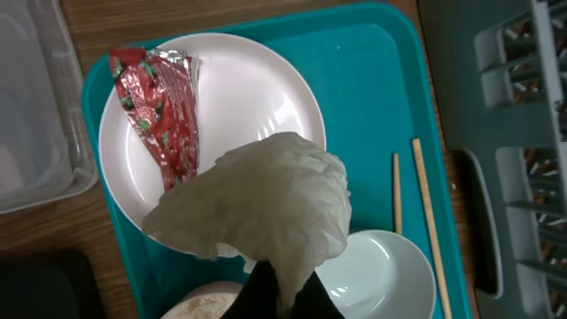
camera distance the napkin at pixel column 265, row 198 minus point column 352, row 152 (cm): -17.7
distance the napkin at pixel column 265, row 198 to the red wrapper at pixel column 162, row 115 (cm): 16.1
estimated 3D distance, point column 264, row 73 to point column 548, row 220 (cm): 25.5
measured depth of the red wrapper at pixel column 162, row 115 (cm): 22.5
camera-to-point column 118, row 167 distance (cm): 23.8
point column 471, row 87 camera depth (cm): 25.1
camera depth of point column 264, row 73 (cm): 24.9
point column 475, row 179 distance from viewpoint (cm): 27.3
